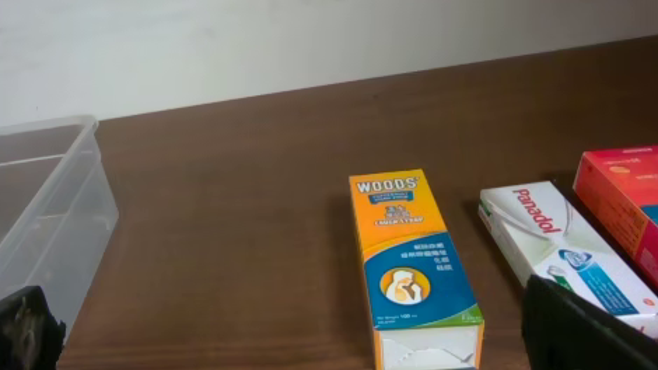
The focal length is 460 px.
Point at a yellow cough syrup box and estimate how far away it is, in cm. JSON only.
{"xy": [422, 304], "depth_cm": 23.9}
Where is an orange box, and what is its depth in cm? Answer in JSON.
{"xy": [646, 188], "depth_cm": 29.2}
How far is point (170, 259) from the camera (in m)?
0.365
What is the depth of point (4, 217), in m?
0.434
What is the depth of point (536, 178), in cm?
37.7
